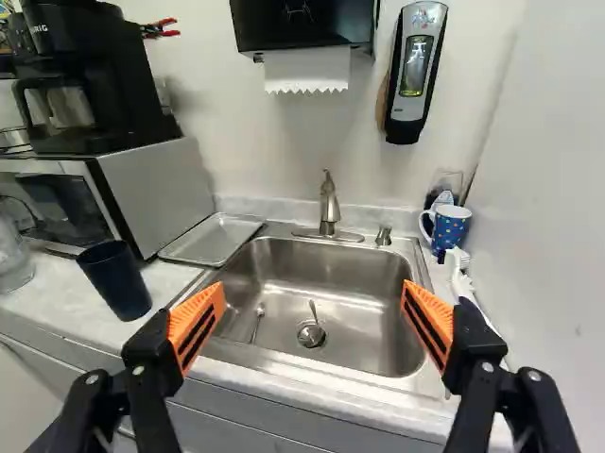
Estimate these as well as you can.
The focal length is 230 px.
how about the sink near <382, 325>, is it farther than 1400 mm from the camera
no
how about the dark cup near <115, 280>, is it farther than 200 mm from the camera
yes
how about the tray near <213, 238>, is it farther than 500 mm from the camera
yes
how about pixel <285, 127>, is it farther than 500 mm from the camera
yes
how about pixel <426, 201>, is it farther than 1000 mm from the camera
no
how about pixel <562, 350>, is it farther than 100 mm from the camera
yes
